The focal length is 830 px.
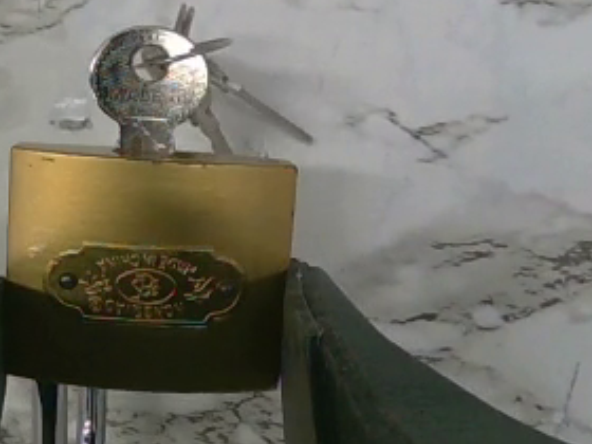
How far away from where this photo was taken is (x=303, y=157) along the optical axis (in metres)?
0.19

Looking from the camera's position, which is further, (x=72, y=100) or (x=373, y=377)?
(x=72, y=100)

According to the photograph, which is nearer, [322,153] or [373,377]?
[373,377]

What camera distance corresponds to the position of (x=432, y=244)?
7.47 inches

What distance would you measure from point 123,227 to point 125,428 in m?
0.09

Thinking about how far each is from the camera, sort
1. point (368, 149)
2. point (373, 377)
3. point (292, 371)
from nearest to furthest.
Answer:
point (373, 377) → point (292, 371) → point (368, 149)

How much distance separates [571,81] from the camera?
185mm

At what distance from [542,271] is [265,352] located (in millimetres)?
75

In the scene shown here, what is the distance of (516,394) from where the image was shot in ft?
0.62

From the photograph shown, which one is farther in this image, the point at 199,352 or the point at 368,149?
the point at 368,149

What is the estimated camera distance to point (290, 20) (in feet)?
0.63

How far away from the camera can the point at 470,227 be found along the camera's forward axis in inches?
7.43

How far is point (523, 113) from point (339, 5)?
0.05 meters

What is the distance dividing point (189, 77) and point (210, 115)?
0.05 meters

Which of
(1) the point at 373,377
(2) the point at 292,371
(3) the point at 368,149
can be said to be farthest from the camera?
(3) the point at 368,149

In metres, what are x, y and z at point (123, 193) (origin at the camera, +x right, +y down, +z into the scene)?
(-0.028, -0.005, 0.130)

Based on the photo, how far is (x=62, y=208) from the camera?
13.0 cm

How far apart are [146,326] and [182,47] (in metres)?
0.05

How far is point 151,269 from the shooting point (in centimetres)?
13.3

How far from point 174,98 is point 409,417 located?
0.241 ft

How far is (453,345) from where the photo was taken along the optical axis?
190 mm

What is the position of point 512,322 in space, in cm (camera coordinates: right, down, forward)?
(4.6, 2.2, 18.8)

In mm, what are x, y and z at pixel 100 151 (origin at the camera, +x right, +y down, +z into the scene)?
(-32, -12, 134)
